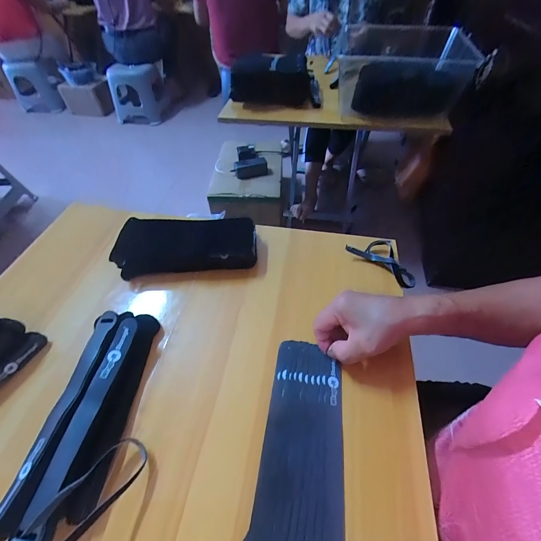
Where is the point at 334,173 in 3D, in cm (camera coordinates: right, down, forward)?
(29.9, -45.5, 133.0)

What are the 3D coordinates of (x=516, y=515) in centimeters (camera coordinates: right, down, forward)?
(14.7, 14.7, 16.9)

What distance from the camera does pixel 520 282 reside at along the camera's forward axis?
32.5 cm

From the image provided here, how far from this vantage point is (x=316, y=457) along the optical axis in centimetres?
27.6

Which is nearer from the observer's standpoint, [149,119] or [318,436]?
[318,436]

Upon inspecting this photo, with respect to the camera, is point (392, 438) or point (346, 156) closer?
point (392, 438)

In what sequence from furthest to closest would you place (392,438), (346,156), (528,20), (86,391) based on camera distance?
(346,156) → (528,20) → (392,438) → (86,391)

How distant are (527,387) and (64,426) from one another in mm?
387

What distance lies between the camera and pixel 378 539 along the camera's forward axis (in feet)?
0.91

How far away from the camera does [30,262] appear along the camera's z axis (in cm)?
42.9

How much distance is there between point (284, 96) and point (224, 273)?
761 mm

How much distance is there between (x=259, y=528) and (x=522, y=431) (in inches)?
8.53

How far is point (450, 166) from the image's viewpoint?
102.7cm

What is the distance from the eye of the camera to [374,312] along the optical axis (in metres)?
0.29

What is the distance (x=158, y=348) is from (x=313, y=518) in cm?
23.9

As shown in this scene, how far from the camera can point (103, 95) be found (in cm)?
193.1

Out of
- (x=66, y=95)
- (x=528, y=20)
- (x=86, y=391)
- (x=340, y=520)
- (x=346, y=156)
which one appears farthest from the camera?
(x=66, y=95)

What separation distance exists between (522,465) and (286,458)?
18.4 cm

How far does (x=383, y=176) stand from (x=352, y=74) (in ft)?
2.18

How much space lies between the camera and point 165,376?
1.087 feet

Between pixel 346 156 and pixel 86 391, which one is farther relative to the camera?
pixel 346 156

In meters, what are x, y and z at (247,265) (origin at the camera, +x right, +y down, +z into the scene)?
(-0.034, -0.008, 0.420)

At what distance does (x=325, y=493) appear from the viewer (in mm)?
259
